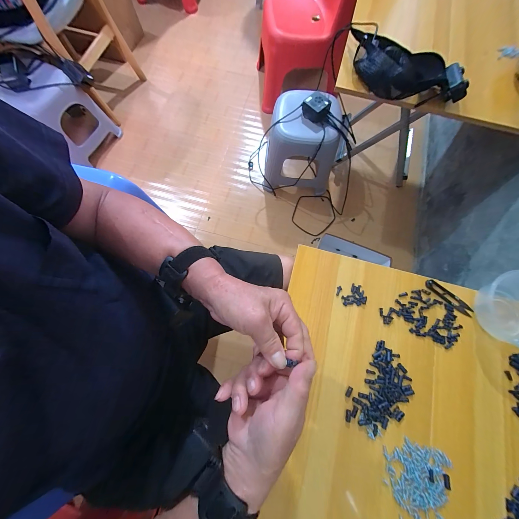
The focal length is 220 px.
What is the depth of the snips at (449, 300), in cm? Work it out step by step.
Endpoints: (425, 281), (472, 314)
Actual size ≈ 11.5 cm
Size in pixels = √((472 - 425)² + (314 - 281)²) = 57 px
Depth = focal length · actual size / size in pixels = 220 · 11.5 / 57 = 44.4 cm
